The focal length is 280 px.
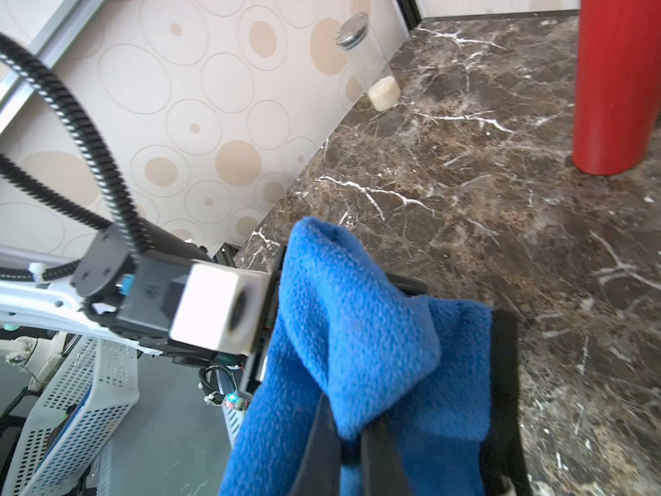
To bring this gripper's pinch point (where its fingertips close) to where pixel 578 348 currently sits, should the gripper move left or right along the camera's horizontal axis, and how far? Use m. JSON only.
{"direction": "right", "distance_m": 0.232}

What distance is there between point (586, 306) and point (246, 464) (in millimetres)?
332

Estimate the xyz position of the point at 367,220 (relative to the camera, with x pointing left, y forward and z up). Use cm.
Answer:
(-6.7, 48.7, 4.5)

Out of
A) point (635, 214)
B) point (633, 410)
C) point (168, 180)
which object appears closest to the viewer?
point (633, 410)

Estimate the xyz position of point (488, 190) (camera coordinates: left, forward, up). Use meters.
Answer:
(-0.222, 0.373, 0.075)

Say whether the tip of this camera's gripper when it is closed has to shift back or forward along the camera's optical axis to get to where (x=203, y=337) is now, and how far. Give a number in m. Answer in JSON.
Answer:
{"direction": "forward", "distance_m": 0.021}

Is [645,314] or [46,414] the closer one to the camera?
[645,314]

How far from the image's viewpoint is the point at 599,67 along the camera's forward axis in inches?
8.44

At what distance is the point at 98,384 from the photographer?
619 millimetres

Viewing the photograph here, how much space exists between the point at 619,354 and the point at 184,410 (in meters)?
0.673

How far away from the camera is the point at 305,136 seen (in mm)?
727

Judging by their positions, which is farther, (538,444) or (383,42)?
(383,42)

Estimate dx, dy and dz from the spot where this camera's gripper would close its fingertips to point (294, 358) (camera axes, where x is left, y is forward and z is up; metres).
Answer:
(0.020, 0.002, 0.015)

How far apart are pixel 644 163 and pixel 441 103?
12.03 inches

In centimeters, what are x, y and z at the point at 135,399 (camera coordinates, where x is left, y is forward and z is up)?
(44.4, 67.6, -32.5)

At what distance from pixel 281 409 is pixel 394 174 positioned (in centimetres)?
45.8

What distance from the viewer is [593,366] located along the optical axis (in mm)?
240

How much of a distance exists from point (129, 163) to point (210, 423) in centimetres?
49.0

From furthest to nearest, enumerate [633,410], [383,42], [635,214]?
1. [383,42]
2. [635,214]
3. [633,410]

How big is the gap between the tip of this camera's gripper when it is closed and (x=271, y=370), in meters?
0.030

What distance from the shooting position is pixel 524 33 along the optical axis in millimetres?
446

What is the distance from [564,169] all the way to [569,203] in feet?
0.153

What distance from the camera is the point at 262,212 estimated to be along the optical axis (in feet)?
2.521

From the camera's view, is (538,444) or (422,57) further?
(422,57)

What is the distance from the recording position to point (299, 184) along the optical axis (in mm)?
666

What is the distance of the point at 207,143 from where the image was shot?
2.067 feet

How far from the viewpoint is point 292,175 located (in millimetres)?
761
